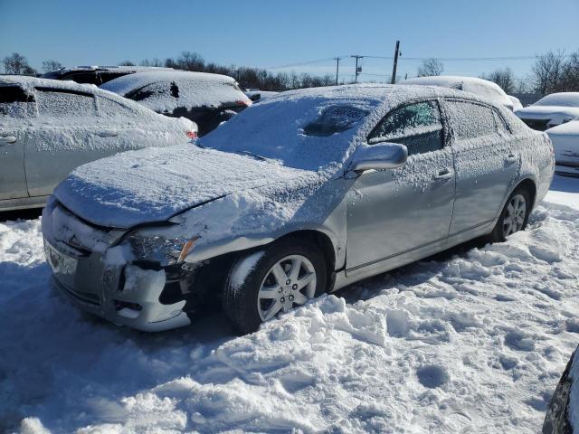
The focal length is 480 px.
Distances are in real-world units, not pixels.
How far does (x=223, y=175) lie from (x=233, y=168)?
18cm

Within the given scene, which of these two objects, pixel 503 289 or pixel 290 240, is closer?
pixel 290 240

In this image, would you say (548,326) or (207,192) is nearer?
(207,192)

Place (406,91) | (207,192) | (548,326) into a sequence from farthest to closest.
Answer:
(406,91) → (548,326) → (207,192)

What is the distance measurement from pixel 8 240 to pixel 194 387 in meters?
2.86

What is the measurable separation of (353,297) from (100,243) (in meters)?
1.82

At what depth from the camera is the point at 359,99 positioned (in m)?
3.55

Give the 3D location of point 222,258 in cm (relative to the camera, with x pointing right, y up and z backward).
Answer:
(-37, -23, -263)

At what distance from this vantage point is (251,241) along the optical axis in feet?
8.59

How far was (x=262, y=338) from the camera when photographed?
2701mm

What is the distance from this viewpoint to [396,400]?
231 centimetres

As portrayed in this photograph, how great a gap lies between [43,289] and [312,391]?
7.10 ft

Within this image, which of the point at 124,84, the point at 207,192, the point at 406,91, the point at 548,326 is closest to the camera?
the point at 207,192

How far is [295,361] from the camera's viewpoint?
2.55 metres

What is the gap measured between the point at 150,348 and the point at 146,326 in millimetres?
288

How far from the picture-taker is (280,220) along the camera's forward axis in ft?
8.89

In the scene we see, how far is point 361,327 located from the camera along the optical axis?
2.94m

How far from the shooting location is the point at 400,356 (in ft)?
8.80

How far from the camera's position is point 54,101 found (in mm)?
4988

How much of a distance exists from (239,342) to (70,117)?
3.56m

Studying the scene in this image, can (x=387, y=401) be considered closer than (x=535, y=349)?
Yes

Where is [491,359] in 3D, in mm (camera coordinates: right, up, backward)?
(1140, -803, -2695)

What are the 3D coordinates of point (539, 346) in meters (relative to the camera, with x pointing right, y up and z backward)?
(1.48, -0.77, -2.82)
